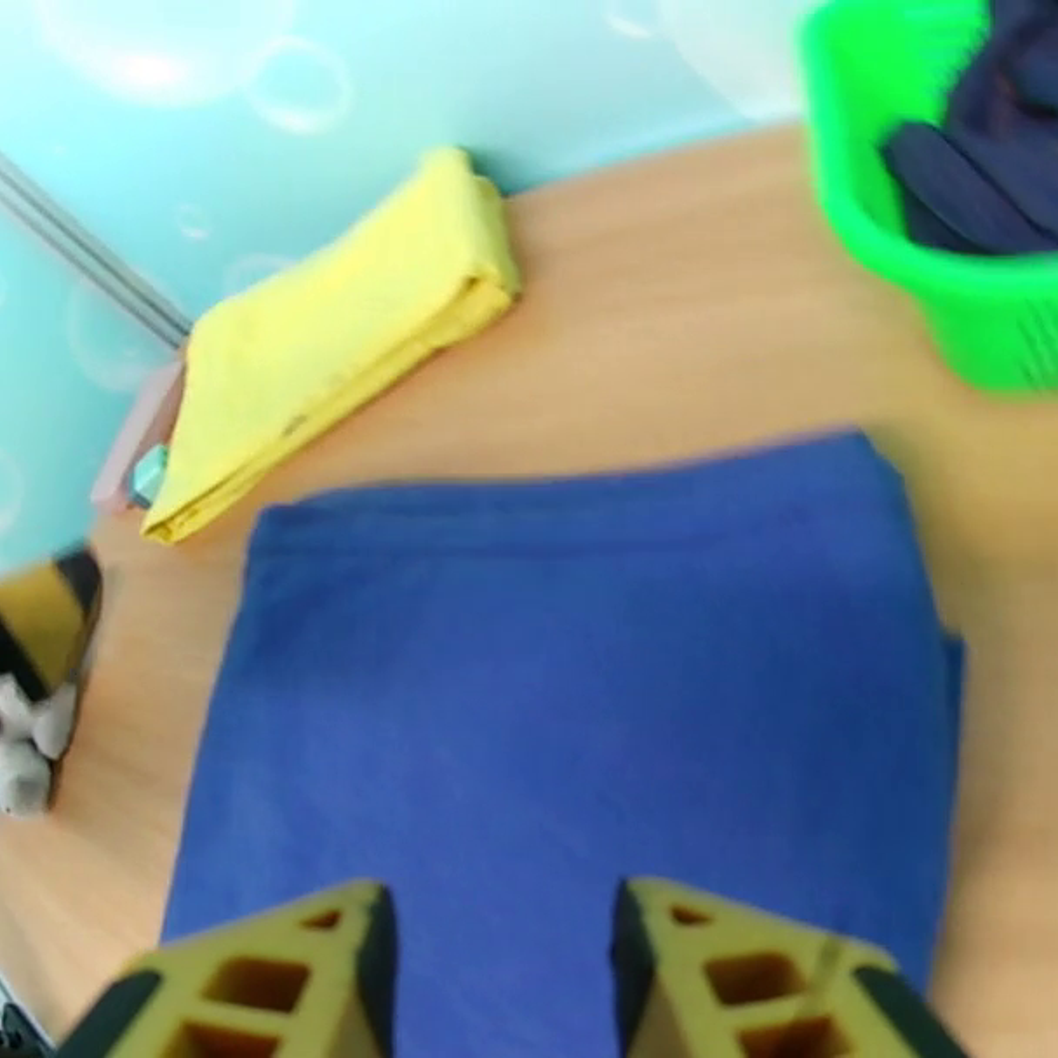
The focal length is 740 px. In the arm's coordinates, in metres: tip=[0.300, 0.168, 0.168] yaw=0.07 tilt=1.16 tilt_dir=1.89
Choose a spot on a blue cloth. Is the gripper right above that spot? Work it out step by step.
Blue cloth: pixel (498, 700)
Going straight down, the gripper lands at: (759, 940)
Offset right in the image ≈ -0.079 m
Offset up in the image ≈ 0.097 m
Image right, in the arm's axes = (cos(yaw), sin(yaw)) = (cos(0.07), sin(0.07)) = (0.998, 0.070)
Image up, in the arm's axes = (-sin(yaw), cos(yaw)) = (-0.070, 0.998)
Move = offset right × image right + offset up × image up = -0.079 × (0.998, 0.070) + 0.097 × (-0.070, 0.998) = (-0.086, 0.091) m
Target = tip + move = (0.300, 0.168) + (-0.086, 0.091) = (0.214, 0.259) m
Distance to move = √((-0.086)² + 0.091²) = 0.125 m
Lined up (within 0.02 m)? 0.125 ≥ 0.02, so no
